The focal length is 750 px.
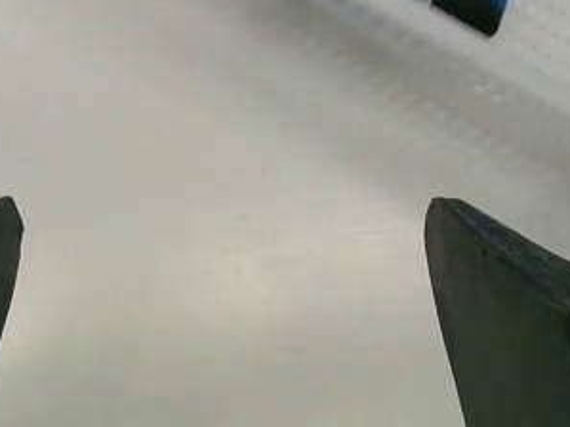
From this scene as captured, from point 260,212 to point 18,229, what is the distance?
23.0 centimetres

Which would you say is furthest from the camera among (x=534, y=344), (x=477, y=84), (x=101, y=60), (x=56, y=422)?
(x=477, y=84)

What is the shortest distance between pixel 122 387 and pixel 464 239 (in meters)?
0.250

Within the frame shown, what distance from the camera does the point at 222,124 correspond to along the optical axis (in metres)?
0.375

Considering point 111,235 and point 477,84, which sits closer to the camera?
point 111,235

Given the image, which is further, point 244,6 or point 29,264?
point 244,6

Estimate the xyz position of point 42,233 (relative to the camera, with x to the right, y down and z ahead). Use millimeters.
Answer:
(-112, 9, 343)

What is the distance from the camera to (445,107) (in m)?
0.412

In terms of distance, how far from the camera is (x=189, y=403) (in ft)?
1.150

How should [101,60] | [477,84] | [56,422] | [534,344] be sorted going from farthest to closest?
[477,84], [101,60], [56,422], [534,344]

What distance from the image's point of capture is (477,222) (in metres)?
0.127

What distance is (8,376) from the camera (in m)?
0.330

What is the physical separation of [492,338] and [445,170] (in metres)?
0.298

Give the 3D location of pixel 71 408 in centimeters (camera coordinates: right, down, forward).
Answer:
(-9.5, 8.6, 33.6)

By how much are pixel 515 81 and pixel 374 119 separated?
4.03 inches

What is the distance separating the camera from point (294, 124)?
1.266ft

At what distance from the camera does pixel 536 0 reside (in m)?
0.438

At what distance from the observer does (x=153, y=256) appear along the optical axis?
0.356 metres

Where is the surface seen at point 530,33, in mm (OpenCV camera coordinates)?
(144, -106, 433)

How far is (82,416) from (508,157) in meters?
0.258

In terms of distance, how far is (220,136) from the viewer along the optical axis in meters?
0.374

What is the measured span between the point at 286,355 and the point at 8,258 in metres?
0.237

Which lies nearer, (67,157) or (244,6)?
(67,157)
